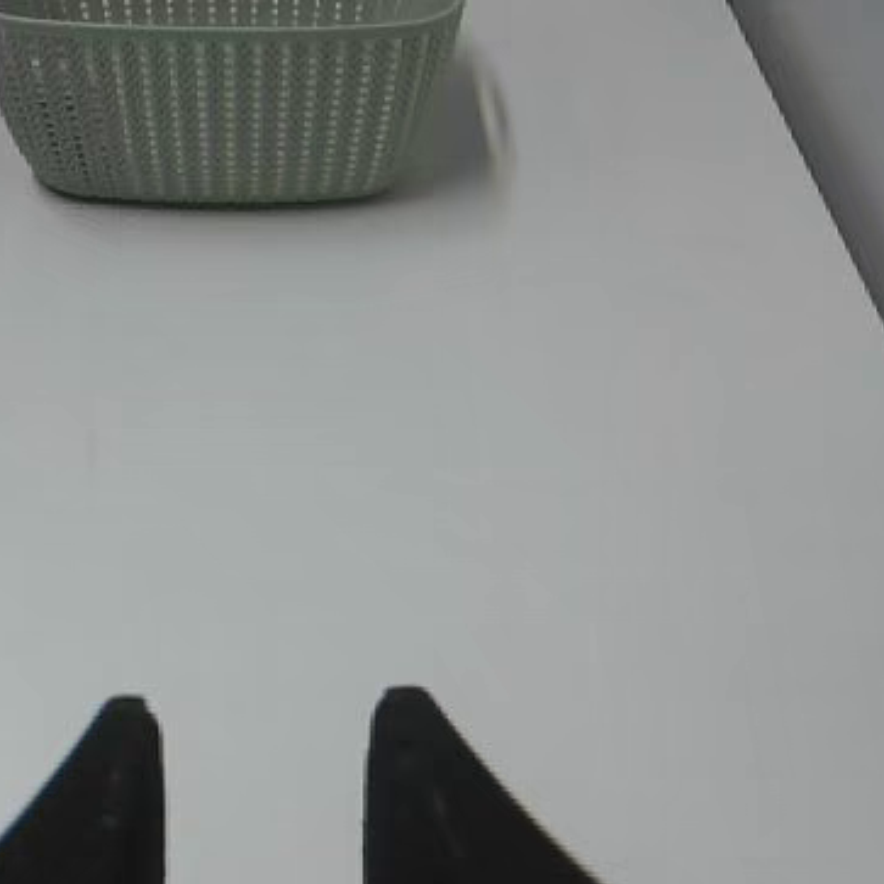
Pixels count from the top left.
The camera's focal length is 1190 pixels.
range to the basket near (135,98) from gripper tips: 0.392 m
